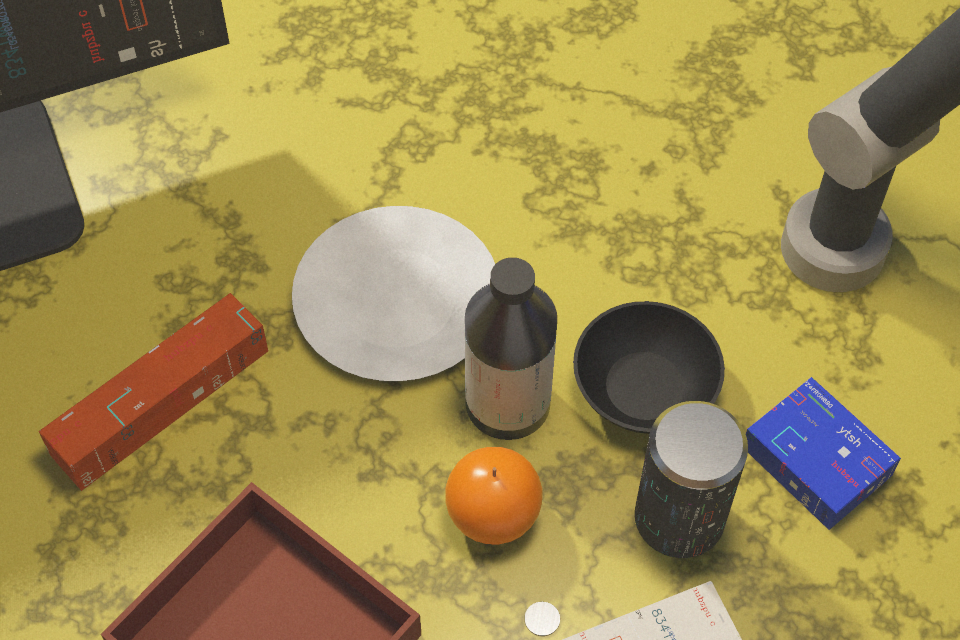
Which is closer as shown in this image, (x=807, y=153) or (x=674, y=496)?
(x=674, y=496)

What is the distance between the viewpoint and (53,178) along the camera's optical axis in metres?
1.32

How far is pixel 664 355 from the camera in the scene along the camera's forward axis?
1237mm

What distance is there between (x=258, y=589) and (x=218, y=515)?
60mm

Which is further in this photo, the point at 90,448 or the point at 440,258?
the point at 440,258

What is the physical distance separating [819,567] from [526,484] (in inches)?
8.75

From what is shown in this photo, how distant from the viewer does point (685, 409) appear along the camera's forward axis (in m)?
1.08

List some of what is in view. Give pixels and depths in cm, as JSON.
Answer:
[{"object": "bottle", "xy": [509, 352], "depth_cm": 109.8}, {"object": "bowl", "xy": [646, 363], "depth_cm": 123.4}]

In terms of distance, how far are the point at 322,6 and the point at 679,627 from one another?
0.65 m

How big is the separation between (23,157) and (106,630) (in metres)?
0.44

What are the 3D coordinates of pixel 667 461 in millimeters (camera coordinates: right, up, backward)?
(124, -93, -1058)

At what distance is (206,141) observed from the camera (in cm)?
135.1

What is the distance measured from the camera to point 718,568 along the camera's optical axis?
1.15 meters

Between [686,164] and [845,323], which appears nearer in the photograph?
[845,323]

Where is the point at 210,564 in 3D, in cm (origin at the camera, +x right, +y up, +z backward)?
(-19.3, -17.5, -114.6)

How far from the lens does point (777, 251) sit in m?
1.29

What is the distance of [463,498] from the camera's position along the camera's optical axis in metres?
1.12

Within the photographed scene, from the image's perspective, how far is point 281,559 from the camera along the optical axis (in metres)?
1.15
